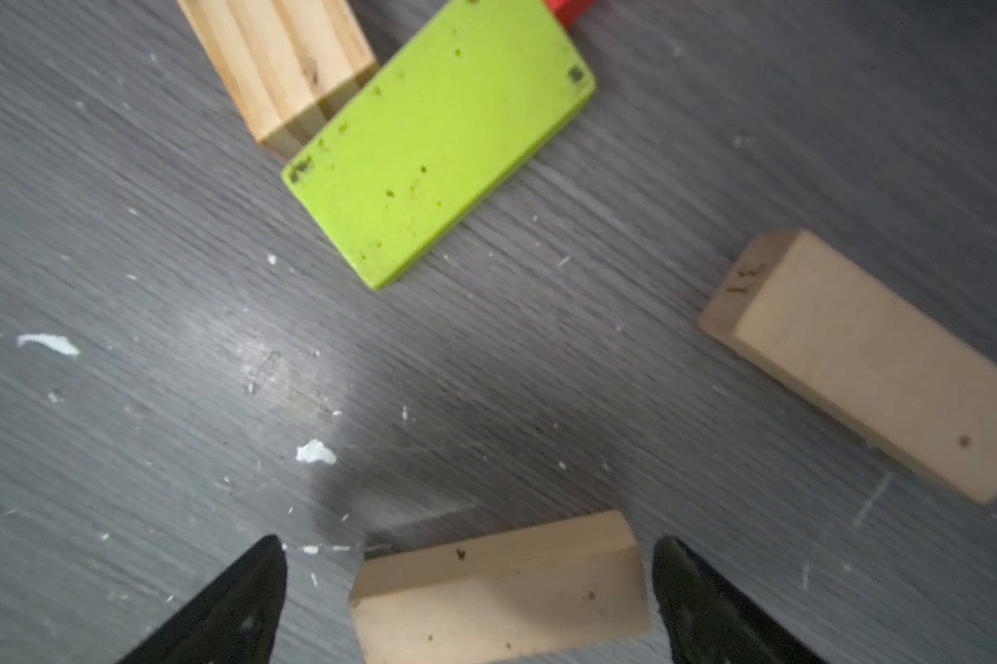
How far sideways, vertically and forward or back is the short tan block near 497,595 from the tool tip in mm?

6 millimeters right, 7 millimeters down and 6 millimeters back.

